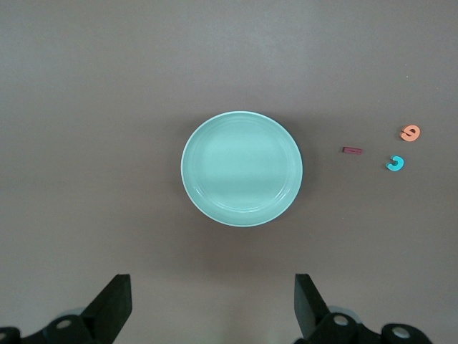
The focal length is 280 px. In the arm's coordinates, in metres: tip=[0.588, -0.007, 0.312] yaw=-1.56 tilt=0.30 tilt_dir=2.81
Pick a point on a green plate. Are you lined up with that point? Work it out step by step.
Green plate: pixel (242, 161)
Spot straight below the gripper: (243, 144)
Offset right in the image ~ -0.002 m
Offset up in the image ~ -0.029 m
Image right, in the arm's axes = (cos(yaw), sin(yaw)) = (cos(-1.56), sin(-1.56)) = (0.011, -1.000)
Image up, in the arm's axes = (-sin(yaw), cos(yaw)) = (1.000, 0.011)
Move = offset right * image right + offset up * image up = -0.002 * (0.011, -1.000) + (-0.029) * (1.000, 0.011) = (-0.029, 0.002) m
New position = tip + move = (0.588, -0.007) + (-0.029, 0.002) = (0.559, -0.005) m
Length of the move = sqrt((-0.029)**2 + 0.002**2) = 0.029 m
Lined up (within 0.02 m)? 0.029 >= 0.02, so no
